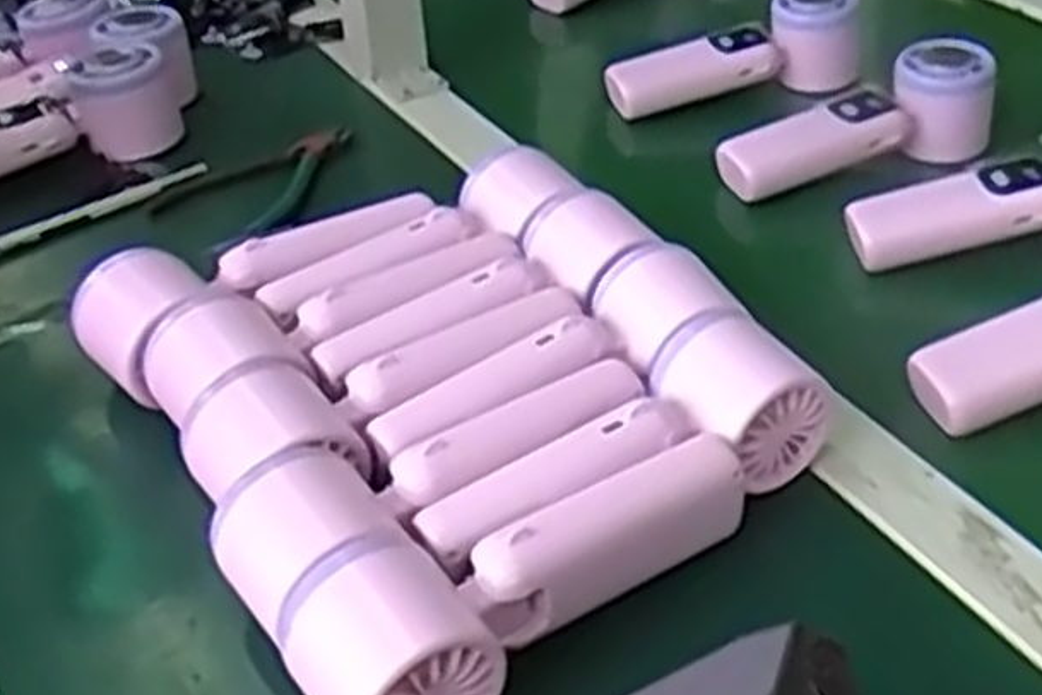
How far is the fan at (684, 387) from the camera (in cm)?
49.1
